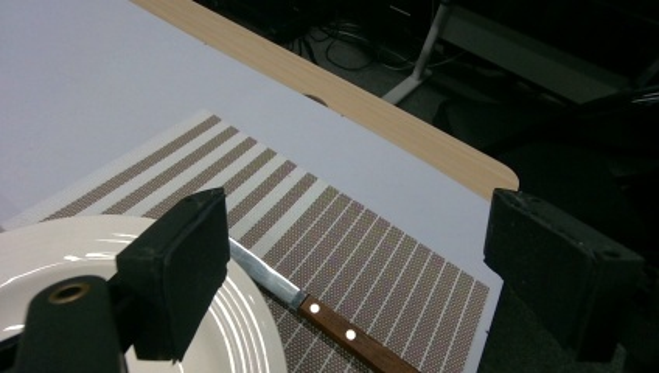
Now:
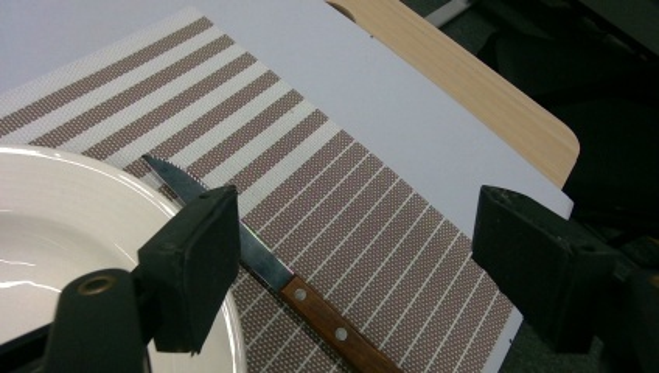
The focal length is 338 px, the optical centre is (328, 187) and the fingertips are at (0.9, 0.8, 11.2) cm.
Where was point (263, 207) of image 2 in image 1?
[276, 248]
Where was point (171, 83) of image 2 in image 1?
[195, 165]
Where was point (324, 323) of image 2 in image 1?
[337, 328]
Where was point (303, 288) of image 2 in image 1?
[316, 303]
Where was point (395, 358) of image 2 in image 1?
[397, 353]
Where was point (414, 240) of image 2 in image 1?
[397, 261]
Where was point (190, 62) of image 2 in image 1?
[207, 149]
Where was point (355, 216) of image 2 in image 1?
[348, 248]
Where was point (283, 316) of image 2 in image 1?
[303, 329]
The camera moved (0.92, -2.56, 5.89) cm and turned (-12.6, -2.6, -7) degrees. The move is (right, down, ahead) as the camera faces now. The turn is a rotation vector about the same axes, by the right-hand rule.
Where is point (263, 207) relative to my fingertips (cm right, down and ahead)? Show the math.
In image 1: (276, 248)
Lens distortion: small
With the camera's turn undone = (276, 248) rotated by (12.6, 2.6, 7) degrees = (290, 167)
Shift in y = 167 − 207 = -40 px
Pixels from centre = 167 − 187 = -20 px
Depth = (focal length × move down − pixels from centre × move ahead) ÷ shift = (338 × (-2.56) − (-20) × 5.89) ÷ (-40) = (-865.28 − (-117.8)) ÷ (-40) = -747.48 ÷ (-40) = 18.7 cm
Right of the camera = (x − centre x) × depth ÷ focal length = (263 − 328) × 18.7 ÷ 338 = -3.6 cm
Down from the camera = (y − centre y) × depth ÷ focal length = (207 − 187) × 18.7 ÷ 338 = 1.1 cm
From the fingertips = (right, down, depth) − fingertips = (-3.6, 1.1, 18.7) − (0.9, 0.8, 11.2) = (-4.5, 0.3, 7.5) cm
If I closed now, would that point be between the fingertips? no
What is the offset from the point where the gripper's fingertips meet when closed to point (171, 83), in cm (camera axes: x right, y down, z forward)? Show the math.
In image 1: (195, 165)
Lens distortion: small
With the camera's turn undone = (195, 165) rotated by (12.6, 2.6, 7) degrees = (215, 73)
Shift in x = 215 − 171 = 44 px
Pixels from centre = 215 − 328 = -113 px
Depth = (focal length × move right − pixels from centre × move ahead) ÷ shift = (338 × 0.92 − (-113) × 5.89) ÷ 44 = (310.96 − (-665.57)) ÷ 44 = 976.53 ÷ 44 = 22.2 cm
Right of the camera = (x − centre x) × depth ÷ focal length = (171 − 328) × 22.2 ÷ 338 = -10.3 cm
Down from the camera = (y − centre y) × depth ÷ focal length = (83 − 187) × 22.2 ÷ 338 = -6.8 cm
From the fingertips = (right, down, depth) − fingertips = (-10.3, -6.8, 22.2) − (0.9, 0.8, 11.2) = (-11.2, -7.6, 11.0) cm
If I closed now, would that point be between the fingertips? no
